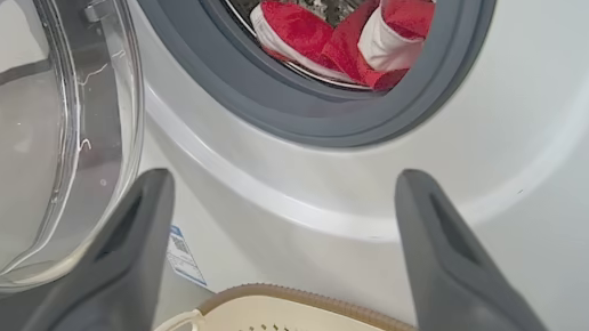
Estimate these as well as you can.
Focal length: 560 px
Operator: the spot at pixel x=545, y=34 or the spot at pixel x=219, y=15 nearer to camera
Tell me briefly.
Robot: That would be the spot at pixel x=545, y=34.
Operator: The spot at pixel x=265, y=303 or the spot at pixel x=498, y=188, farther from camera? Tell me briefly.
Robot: Probably the spot at pixel x=265, y=303.
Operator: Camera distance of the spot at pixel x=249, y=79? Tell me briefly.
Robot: Looks like 47.5 centimeters.
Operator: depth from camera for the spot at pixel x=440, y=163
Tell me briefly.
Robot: I'd estimate 37.5 centimeters.
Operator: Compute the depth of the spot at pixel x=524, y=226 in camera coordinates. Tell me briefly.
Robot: The spot at pixel x=524, y=226 sits about 34.0 centimeters away.
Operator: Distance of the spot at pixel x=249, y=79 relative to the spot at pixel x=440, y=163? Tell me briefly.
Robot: It's about 18.2 centimeters.
